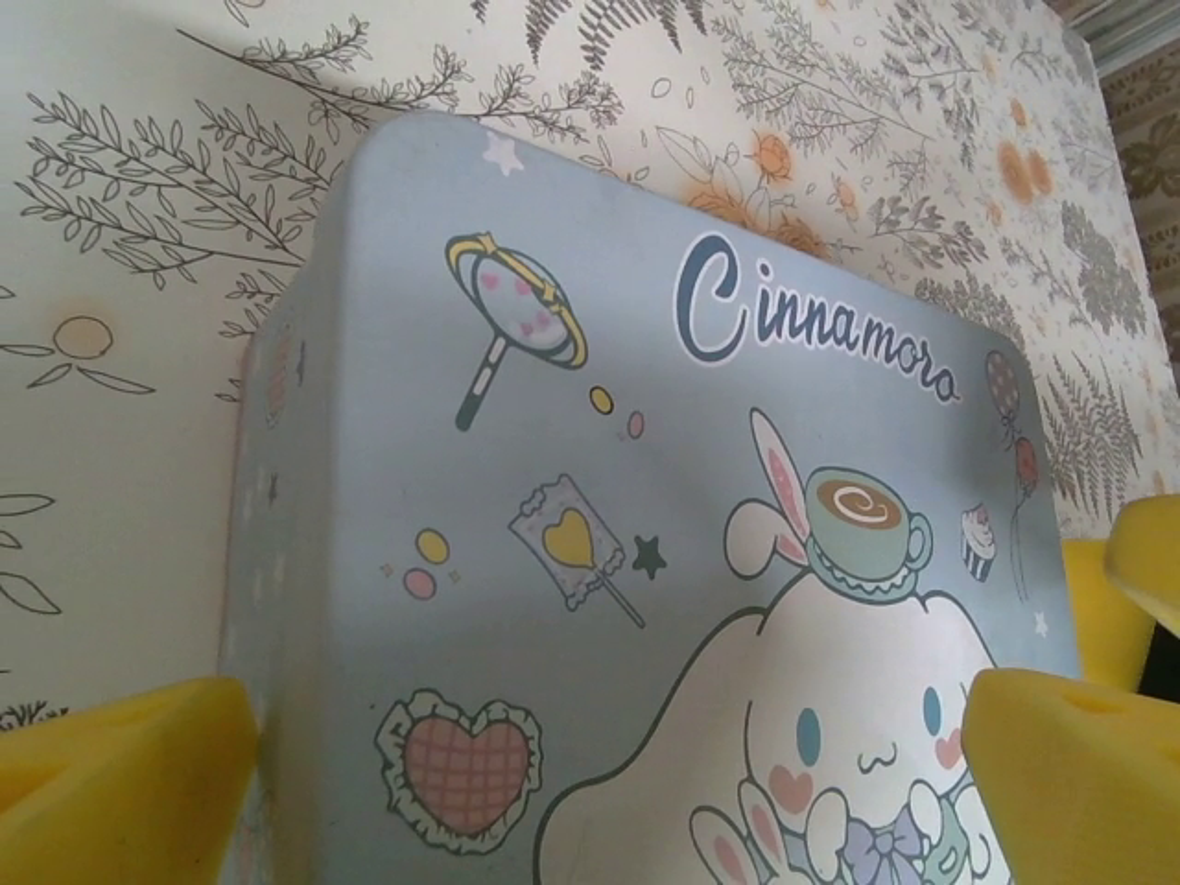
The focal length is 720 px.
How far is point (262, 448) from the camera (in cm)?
11.5
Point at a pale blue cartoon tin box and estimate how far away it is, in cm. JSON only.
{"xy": [646, 530], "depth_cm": 9.6}
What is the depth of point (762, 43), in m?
0.279
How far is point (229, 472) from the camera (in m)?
0.135
